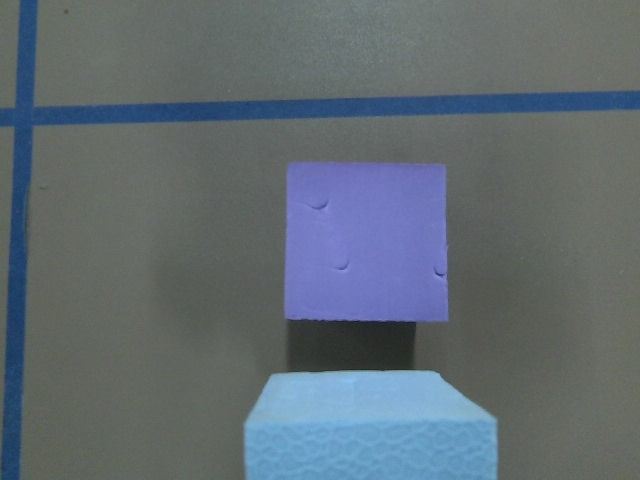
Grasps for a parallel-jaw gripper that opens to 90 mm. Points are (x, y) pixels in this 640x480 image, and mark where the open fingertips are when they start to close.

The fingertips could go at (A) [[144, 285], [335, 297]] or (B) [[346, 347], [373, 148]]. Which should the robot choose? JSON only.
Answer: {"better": "B", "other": "finger_hits_object"}

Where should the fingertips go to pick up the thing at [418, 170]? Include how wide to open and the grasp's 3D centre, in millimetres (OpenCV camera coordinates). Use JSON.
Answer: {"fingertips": [[265, 244], [453, 245]], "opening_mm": 83, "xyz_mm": [18, 2, 204]}

